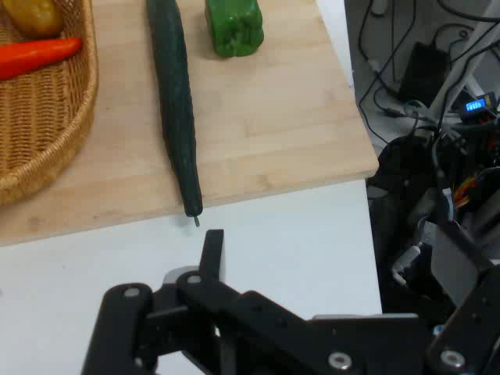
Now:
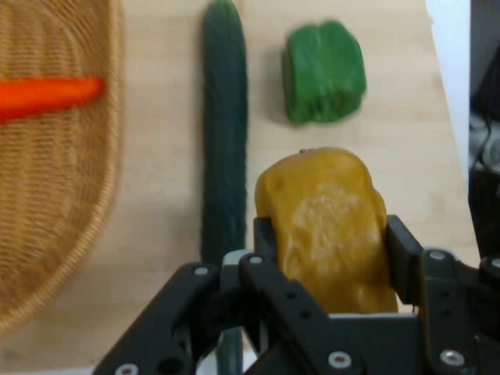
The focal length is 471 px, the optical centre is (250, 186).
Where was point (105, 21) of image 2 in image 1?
out of view
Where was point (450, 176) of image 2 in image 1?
[336, 77]
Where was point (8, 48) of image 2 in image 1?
[14, 32]
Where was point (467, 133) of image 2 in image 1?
[347, 52]
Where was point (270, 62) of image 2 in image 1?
[200, 22]
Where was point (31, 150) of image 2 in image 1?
[37, 92]
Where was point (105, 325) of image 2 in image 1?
[101, 193]
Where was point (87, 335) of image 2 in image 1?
[89, 200]
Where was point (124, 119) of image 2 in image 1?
[100, 69]
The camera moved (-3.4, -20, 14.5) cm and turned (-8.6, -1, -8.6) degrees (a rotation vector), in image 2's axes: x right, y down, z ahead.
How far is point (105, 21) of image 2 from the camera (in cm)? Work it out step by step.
Same point in image 1: out of view, so can't triangulate
Depth ≈ 37.9 cm
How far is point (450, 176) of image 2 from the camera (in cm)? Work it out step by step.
Same point in image 1: (336, 77)
Lens distortion: small
Without the rotation = (336, 77) rotated by (8.6, 1, 8.6) degrees = (370, 15)
Parallax in y = 15 - 176 = -161 px
Pixels from centre = 15 - 186 = -171 px
Depth = (focal length × move down - pixels from centre × move ahead) / parallax = (471 × (-20) - (-171) × 14.5) / (-161) = (-9420 - (-2479.5)) / (-161) = -6940.5 / (-161) = 43.1 cm
